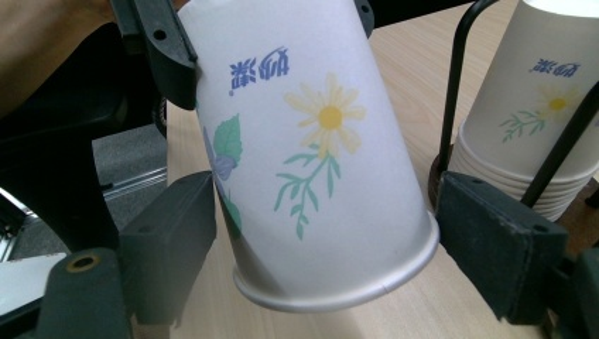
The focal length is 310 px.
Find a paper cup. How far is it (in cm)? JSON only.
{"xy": [334, 232], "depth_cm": 7.8}
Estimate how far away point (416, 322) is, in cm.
17.1
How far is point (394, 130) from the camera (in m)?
0.088
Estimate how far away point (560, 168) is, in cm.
15.5
